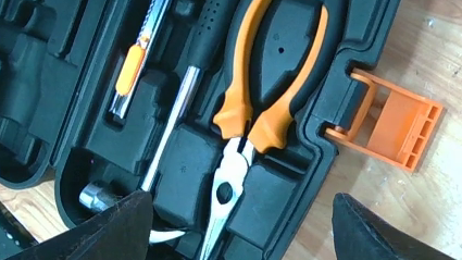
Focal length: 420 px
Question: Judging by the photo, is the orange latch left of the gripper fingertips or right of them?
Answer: right

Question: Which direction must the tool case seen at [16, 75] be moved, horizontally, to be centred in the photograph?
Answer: right

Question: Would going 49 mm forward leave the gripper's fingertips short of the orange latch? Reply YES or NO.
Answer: YES

